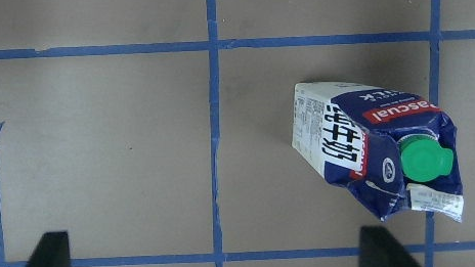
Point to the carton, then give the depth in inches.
(375, 145), 13.8 in
